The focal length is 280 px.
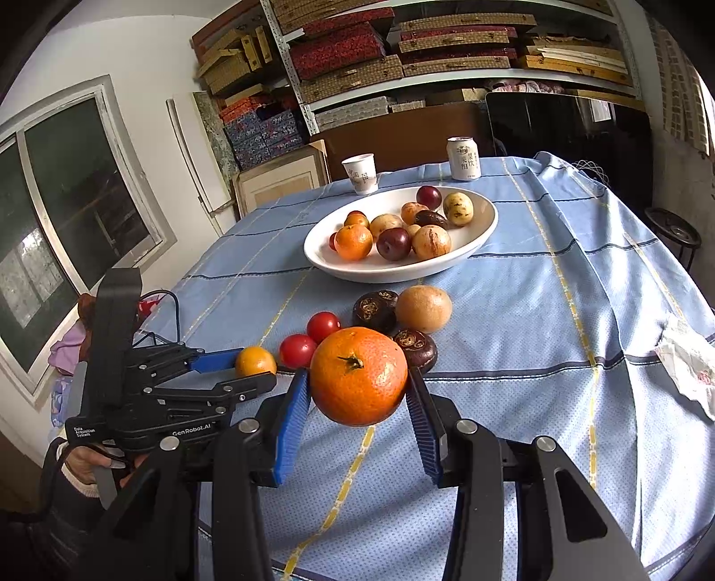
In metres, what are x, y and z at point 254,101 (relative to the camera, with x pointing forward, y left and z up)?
(1.302, 0.664, 1.287)

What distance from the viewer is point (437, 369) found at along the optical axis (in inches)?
7.95

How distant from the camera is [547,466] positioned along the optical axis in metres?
0.053

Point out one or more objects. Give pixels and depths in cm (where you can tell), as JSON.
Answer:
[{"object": "mandarin", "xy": [358, 375], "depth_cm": 10.5}, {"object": "tablecloth", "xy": [536, 313], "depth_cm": 20.9}, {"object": "white bowl", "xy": [485, 223]}]

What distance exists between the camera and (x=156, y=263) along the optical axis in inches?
44.64

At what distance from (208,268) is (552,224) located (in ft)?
2.011

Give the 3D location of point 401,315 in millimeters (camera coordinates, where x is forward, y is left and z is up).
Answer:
(222, -34, -9)

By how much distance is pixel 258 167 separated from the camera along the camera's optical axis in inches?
56.34

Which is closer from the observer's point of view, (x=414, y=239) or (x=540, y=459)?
(x=540, y=459)

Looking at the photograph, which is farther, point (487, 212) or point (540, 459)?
point (487, 212)

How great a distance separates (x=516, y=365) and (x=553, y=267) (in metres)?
0.140

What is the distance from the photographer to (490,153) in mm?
1065

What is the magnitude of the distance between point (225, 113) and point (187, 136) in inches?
13.44

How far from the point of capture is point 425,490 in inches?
5.07

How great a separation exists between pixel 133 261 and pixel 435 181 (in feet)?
4.770

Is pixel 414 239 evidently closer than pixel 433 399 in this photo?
No

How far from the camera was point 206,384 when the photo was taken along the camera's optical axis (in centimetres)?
25.3

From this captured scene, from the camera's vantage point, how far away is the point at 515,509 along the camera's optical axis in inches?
3.83
